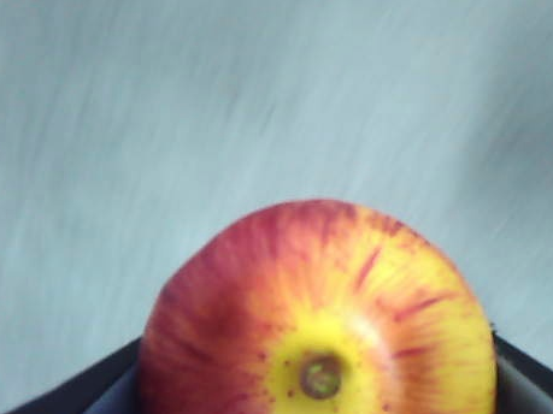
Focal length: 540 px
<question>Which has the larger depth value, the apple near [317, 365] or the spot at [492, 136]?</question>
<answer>Probably the spot at [492, 136].</answer>
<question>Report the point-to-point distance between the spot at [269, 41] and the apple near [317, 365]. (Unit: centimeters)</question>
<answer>It's about 28.0 centimeters.</answer>
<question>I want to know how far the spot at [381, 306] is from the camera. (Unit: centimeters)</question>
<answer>About 9.2 centimeters from the camera.</answer>
